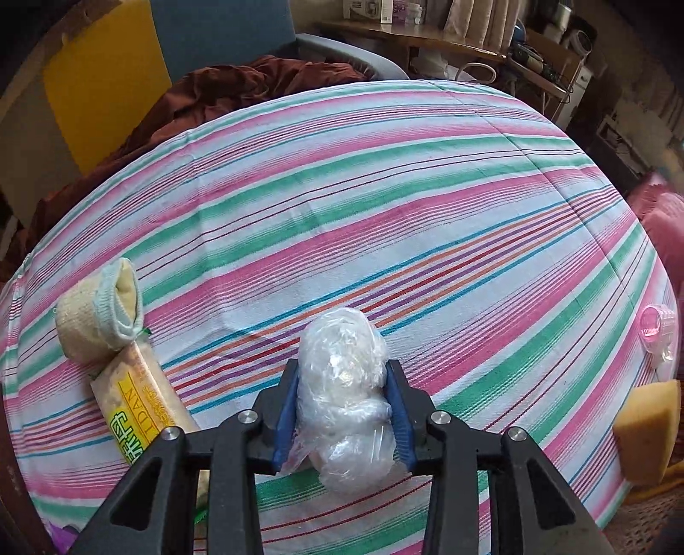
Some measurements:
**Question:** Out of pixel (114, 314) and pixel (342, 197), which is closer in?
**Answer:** Pixel (114, 314).

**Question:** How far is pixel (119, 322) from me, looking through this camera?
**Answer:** 0.107 meters.

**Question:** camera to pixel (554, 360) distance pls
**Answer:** 0.121 meters.

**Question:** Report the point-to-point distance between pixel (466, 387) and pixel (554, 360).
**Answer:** 0.069 meters.

